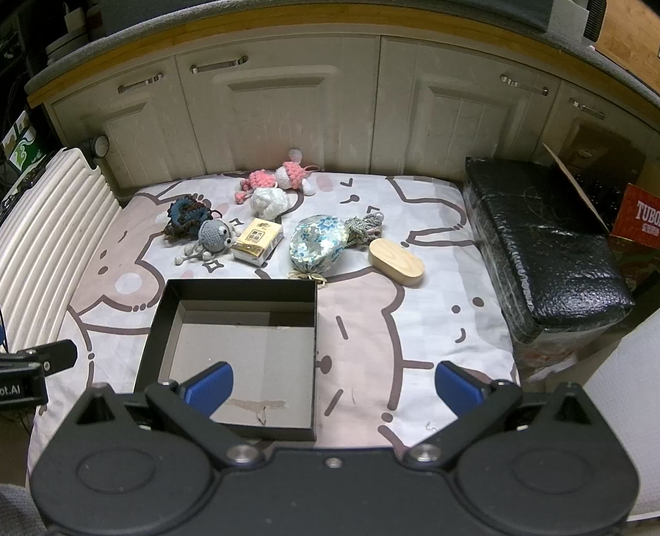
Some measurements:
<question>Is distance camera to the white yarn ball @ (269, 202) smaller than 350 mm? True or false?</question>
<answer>false</answer>
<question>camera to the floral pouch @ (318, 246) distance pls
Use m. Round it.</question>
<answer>0.43 m</answer>
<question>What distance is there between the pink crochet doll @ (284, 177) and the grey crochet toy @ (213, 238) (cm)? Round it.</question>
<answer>18 cm</answer>
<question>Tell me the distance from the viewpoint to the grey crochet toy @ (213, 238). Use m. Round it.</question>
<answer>0.46 m</answer>
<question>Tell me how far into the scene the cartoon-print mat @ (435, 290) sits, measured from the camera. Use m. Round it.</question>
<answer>0.44 m</answer>
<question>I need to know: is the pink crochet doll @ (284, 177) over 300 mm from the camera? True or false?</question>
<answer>true</answer>
